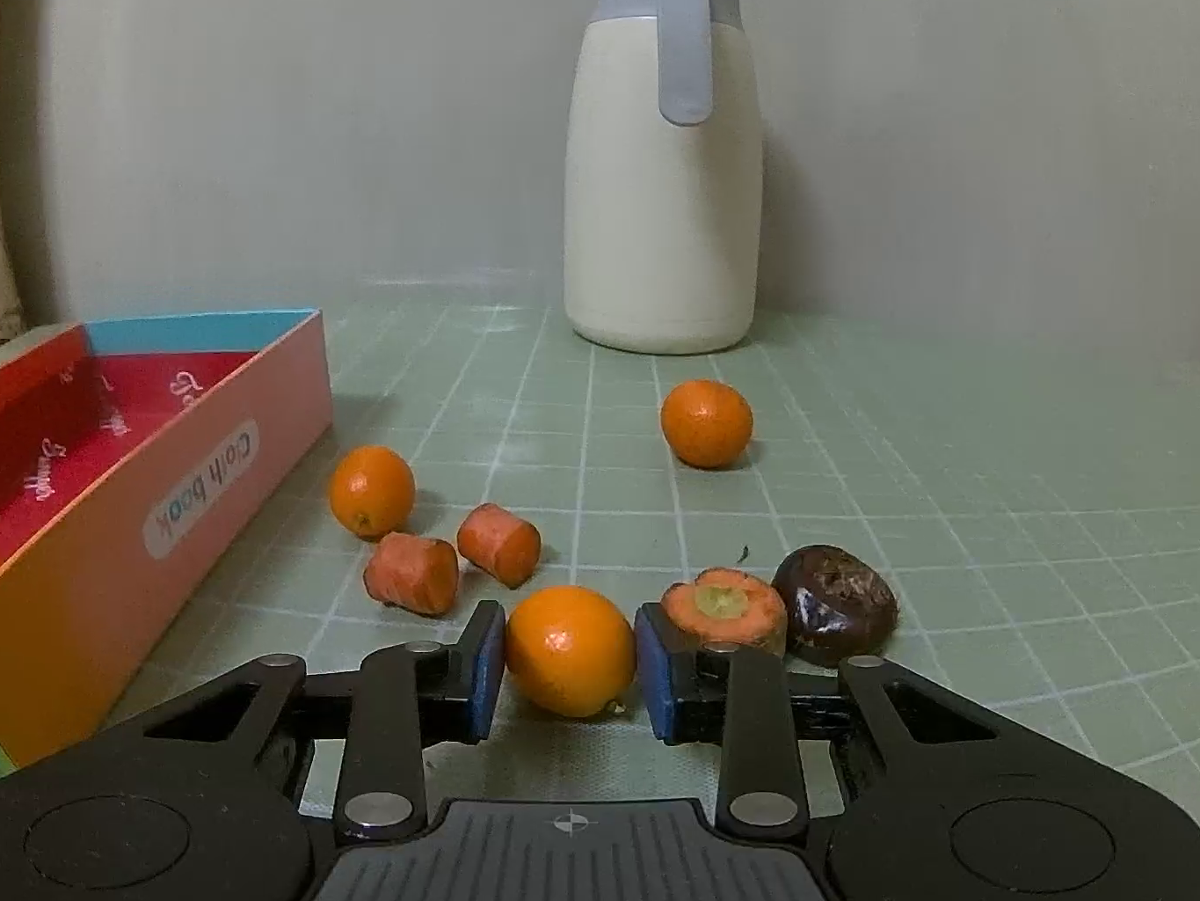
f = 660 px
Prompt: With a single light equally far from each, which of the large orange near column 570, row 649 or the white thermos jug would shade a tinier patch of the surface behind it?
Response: the large orange

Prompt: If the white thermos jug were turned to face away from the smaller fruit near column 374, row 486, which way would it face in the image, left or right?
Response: right

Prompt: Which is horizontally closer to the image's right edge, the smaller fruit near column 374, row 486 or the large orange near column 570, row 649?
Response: the large orange

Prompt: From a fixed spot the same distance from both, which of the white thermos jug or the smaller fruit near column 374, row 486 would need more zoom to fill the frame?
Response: the smaller fruit

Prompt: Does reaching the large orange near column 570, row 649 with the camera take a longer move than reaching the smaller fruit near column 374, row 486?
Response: no

